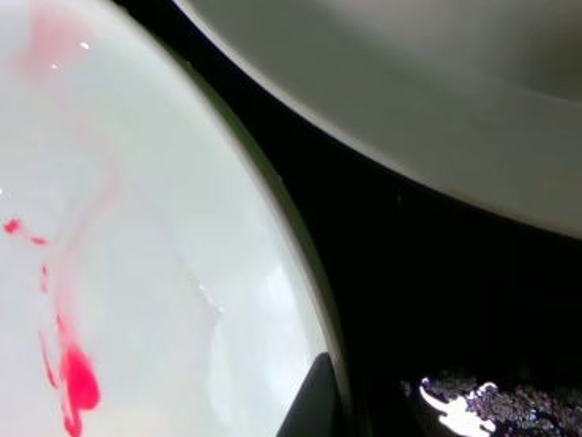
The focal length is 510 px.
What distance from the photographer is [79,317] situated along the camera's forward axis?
0.393 ft

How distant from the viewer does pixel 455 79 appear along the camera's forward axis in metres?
0.067

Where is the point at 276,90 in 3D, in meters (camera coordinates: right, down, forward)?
(-0.002, -0.016, 0.065)

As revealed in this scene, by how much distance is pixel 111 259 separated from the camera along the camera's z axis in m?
0.111

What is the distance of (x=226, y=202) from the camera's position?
0.094m

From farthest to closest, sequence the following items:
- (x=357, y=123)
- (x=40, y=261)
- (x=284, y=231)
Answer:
(x=40, y=261)
(x=284, y=231)
(x=357, y=123)

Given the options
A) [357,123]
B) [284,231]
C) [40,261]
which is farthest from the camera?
[40,261]

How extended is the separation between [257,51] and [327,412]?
0.050 m

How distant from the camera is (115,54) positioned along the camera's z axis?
3.80 inches

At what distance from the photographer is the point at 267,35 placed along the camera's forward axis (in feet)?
0.223

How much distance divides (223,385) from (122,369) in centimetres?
2.6

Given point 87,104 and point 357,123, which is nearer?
point 357,123

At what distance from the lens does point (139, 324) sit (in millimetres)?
112

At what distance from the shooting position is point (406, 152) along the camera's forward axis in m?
0.060

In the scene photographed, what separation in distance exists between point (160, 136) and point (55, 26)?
0.031m

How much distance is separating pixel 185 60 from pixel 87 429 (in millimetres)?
92

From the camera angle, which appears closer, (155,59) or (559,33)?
(559,33)

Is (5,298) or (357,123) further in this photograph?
(5,298)

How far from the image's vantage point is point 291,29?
68mm

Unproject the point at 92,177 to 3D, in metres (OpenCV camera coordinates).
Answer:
(-0.040, -0.008, 0.106)

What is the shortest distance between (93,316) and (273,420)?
0.046 meters

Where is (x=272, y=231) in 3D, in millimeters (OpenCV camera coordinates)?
(-3, 2, 91)
